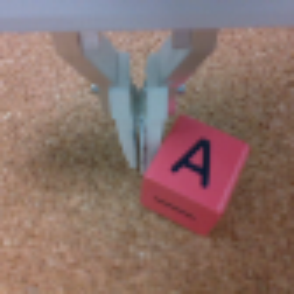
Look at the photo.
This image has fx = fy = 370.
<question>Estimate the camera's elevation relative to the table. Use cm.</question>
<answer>17.0</answer>
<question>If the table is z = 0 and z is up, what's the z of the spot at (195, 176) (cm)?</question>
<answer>3.6</answer>
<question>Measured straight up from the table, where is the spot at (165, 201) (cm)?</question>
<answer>2.1</answer>
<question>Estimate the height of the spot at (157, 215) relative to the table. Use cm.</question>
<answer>0.0</answer>
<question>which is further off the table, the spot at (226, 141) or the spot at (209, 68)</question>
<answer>spot at (226, 141)</answer>
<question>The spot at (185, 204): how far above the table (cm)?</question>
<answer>2.7</answer>
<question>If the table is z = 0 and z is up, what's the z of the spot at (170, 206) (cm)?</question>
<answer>1.8</answer>
